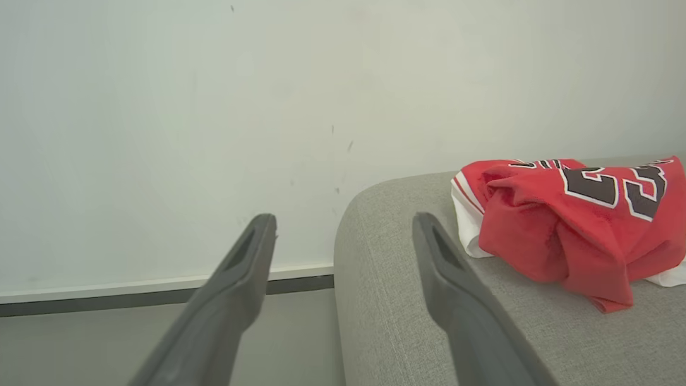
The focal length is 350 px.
range point 423,136 to the grey seat at pixel 681,356 (mm):
518
estimated depth of the grey seat at pixel 681,356 (mm):
209
point 663,185 vs point 19,185 closest:
point 663,185
